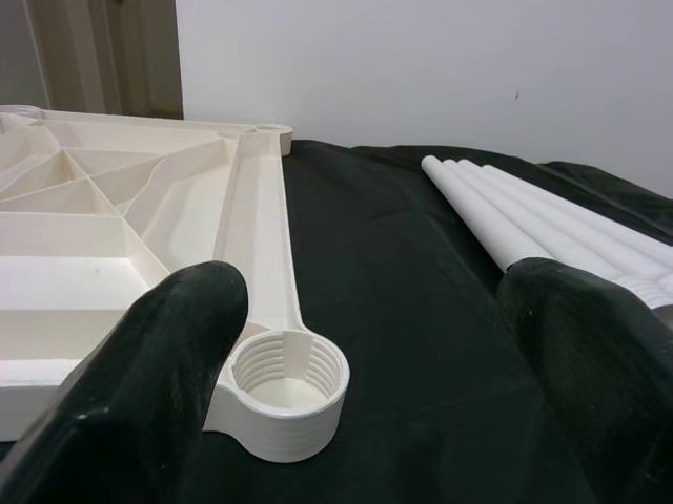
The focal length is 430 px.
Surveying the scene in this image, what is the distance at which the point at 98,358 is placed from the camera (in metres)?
0.062

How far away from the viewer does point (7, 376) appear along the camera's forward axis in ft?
0.554

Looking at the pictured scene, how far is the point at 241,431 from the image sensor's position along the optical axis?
0.606ft

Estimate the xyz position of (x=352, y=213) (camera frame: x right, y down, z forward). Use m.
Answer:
(0.011, -0.040, 0.454)

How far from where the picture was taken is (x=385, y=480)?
0.185 meters

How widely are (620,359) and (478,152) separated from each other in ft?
2.367

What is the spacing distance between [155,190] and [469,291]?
0.971 feet

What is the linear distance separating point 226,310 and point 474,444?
6.55 inches

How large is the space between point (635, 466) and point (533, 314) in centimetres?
3.2

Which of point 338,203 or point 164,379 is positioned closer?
point 164,379

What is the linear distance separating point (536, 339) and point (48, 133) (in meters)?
0.580

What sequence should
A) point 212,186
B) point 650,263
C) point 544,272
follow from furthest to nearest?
point 212,186
point 650,263
point 544,272

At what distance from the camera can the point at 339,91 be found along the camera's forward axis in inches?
26.58

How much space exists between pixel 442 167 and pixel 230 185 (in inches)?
12.16

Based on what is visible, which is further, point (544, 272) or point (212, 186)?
point (212, 186)

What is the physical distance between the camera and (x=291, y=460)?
0.187 metres

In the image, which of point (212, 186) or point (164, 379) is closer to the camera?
point (164, 379)

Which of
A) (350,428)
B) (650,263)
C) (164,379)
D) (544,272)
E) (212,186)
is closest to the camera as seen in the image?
(164,379)

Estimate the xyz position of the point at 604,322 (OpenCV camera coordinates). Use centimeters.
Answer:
(4.2, 1.2, 6.9)

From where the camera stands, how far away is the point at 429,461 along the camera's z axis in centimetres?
19.6

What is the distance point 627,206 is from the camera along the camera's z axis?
1.993 ft

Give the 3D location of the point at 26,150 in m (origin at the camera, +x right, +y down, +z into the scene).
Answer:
(-0.352, -0.112, 0.470)

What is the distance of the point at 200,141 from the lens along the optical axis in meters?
0.561
